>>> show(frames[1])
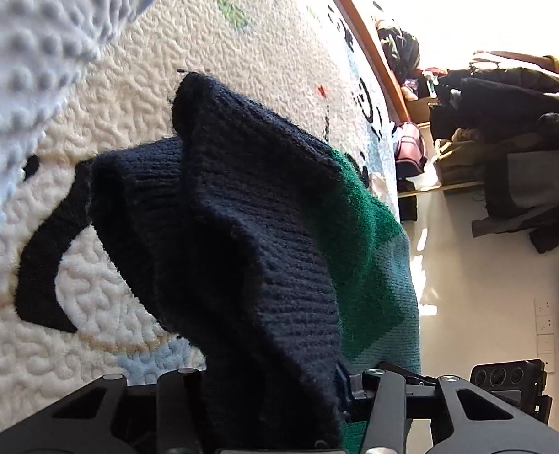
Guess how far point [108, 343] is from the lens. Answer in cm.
15.2 centimetres.
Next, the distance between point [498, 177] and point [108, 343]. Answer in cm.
143.6 centimetres.
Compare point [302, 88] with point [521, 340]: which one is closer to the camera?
Point [302, 88].
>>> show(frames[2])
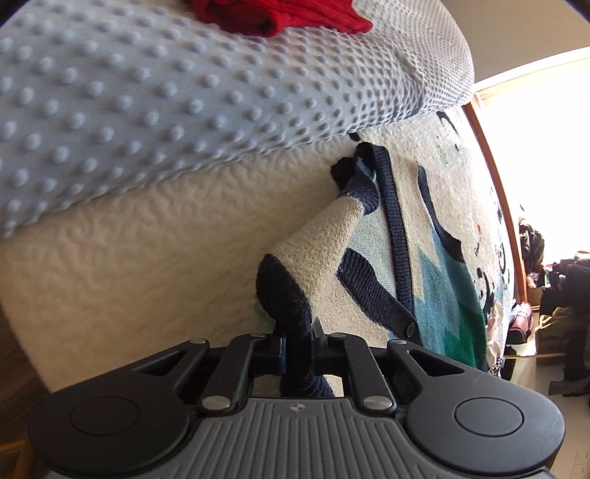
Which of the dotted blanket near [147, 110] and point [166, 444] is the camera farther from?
The dotted blanket near [147, 110].
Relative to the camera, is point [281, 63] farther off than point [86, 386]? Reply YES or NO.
YES.
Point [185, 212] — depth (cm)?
21.2 centimetres.
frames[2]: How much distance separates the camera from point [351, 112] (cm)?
26.4 centimetres.
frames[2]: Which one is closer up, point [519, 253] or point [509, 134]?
Point [519, 253].
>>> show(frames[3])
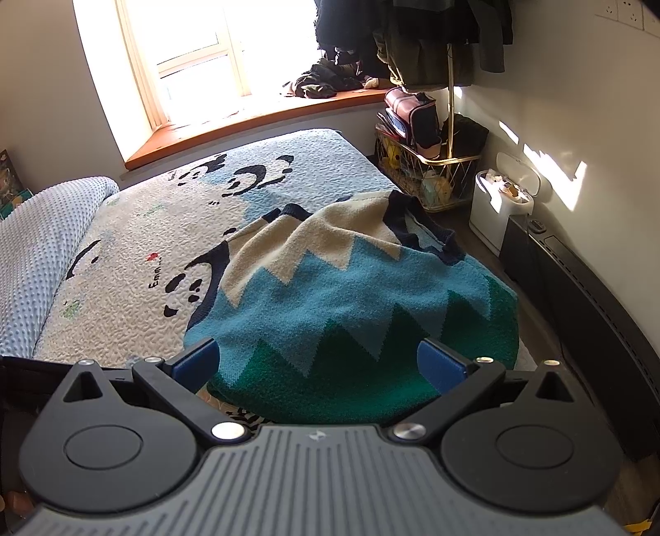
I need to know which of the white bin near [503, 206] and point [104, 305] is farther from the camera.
The white bin near [503, 206].
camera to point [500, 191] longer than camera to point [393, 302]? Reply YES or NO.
YES.
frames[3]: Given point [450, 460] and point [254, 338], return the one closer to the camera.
Point [450, 460].
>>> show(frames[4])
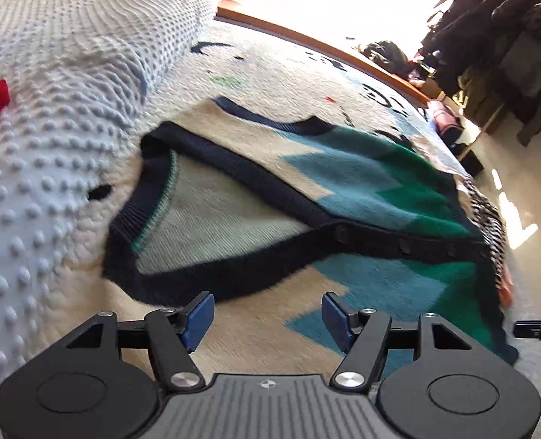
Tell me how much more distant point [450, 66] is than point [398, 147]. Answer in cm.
66.1 centimetres.
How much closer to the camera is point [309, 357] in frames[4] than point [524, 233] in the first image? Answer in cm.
112.1 centimetres.
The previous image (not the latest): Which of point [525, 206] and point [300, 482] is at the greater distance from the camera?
Point [525, 206].
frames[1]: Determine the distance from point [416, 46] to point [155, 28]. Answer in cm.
191.1 centimetres.
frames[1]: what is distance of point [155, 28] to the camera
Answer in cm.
22.8 centimetres.
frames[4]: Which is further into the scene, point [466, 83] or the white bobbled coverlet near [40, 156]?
Point [466, 83].
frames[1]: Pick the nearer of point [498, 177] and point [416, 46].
Point [498, 177].
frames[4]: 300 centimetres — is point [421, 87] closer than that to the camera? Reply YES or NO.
YES.
